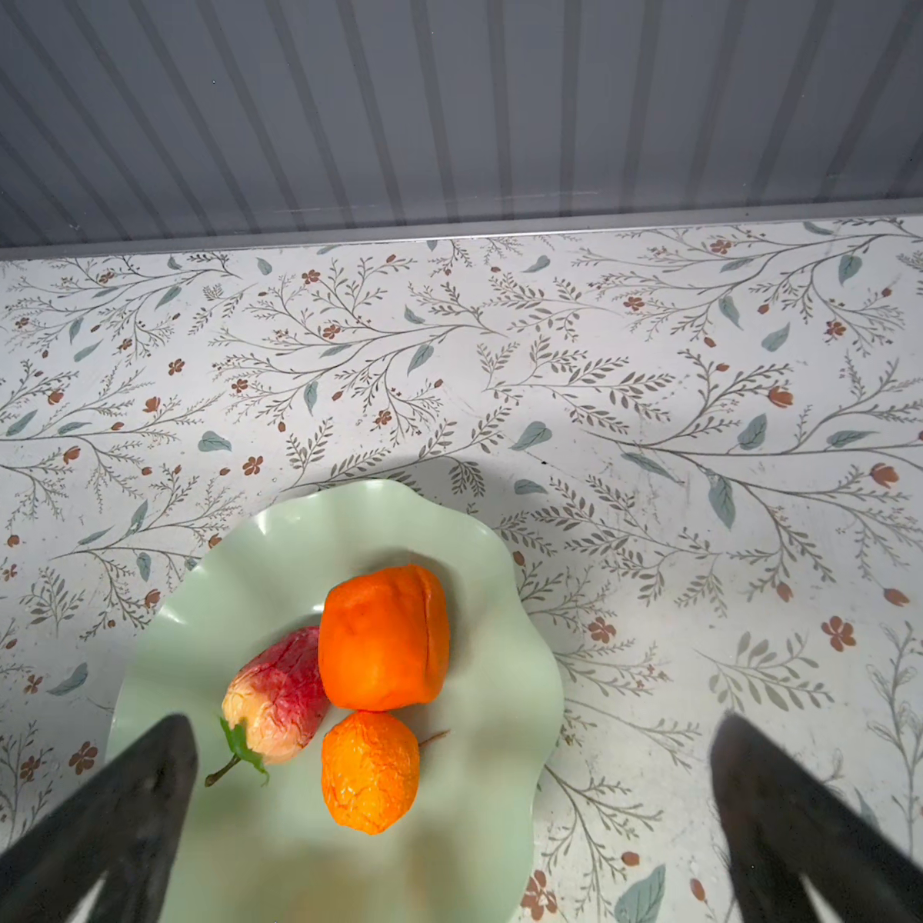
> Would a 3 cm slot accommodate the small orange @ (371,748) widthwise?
no
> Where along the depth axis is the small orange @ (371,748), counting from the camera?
25.0 cm
